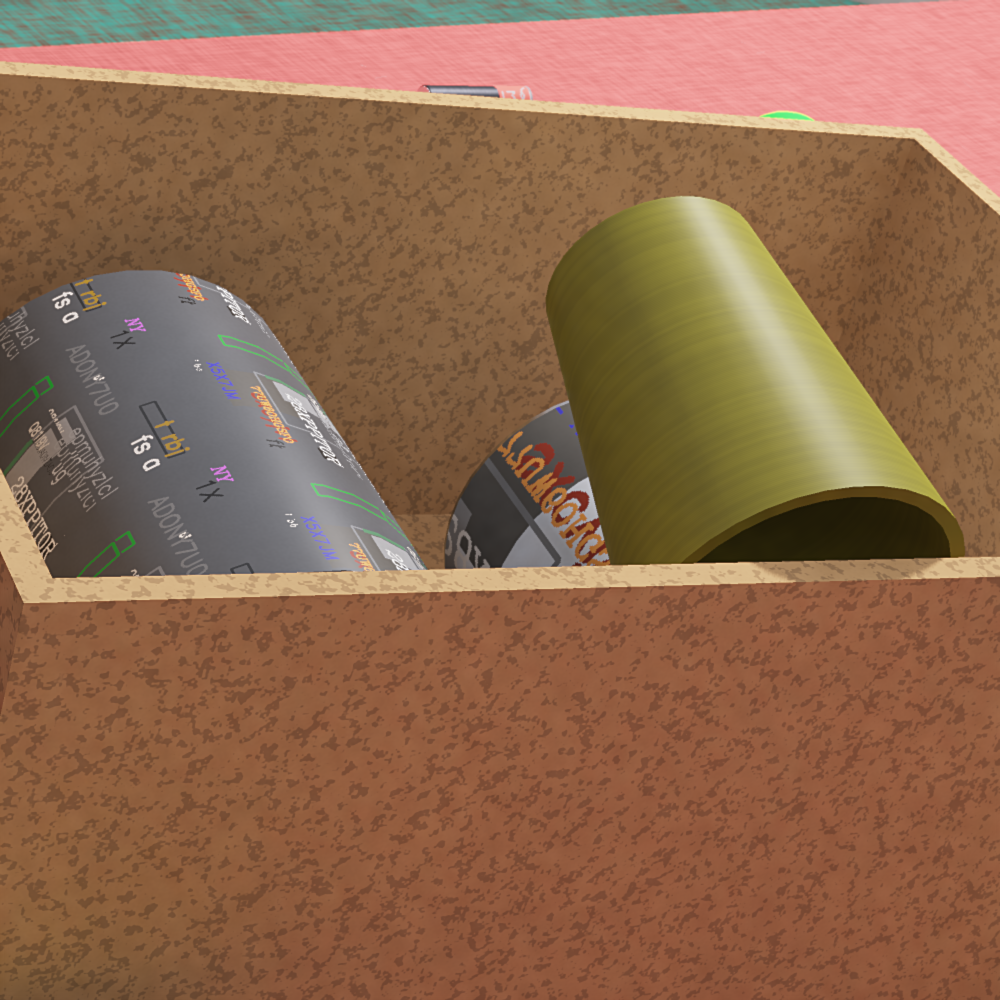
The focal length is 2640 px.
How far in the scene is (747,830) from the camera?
510 millimetres

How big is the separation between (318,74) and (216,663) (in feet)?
1.759

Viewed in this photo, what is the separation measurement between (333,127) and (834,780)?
0.202 m

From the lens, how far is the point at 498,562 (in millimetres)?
599

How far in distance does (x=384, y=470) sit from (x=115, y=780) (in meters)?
0.251

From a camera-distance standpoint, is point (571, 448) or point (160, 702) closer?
point (160, 702)

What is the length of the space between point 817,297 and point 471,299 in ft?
0.339

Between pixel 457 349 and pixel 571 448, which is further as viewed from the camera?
pixel 457 349

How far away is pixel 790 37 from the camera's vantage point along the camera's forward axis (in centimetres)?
110.6

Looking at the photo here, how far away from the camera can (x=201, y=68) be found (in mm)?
913

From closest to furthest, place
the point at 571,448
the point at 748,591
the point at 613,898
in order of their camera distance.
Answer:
the point at 748,591
the point at 613,898
the point at 571,448

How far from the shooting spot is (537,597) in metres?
0.451

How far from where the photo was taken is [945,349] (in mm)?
677

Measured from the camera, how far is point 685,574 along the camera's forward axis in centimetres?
46.8

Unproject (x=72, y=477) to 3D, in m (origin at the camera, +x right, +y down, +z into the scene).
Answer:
(-0.086, -0.005, 0.529)

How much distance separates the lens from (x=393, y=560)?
1.679ft

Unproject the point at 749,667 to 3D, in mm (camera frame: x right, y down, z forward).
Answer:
(46, 31, 484)
